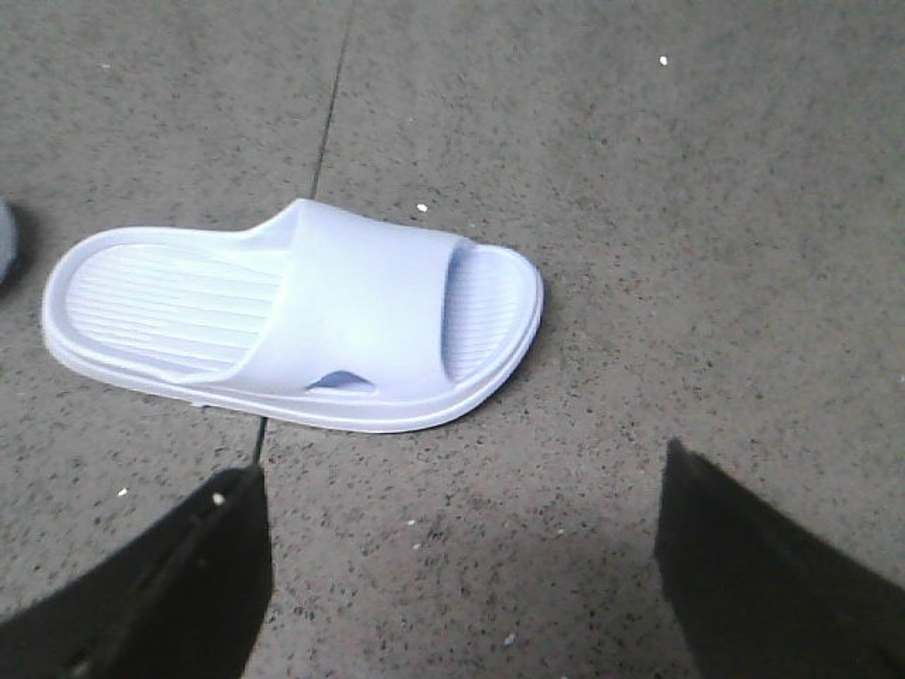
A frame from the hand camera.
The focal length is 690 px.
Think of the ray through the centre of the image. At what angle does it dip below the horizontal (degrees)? 60 degrees
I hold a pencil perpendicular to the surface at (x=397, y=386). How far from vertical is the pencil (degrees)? 49 degrees
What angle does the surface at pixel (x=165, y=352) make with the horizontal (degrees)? 4 degrees
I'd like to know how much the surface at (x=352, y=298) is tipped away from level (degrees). 21 degrees
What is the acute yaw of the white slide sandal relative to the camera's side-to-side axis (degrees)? 4 degrees
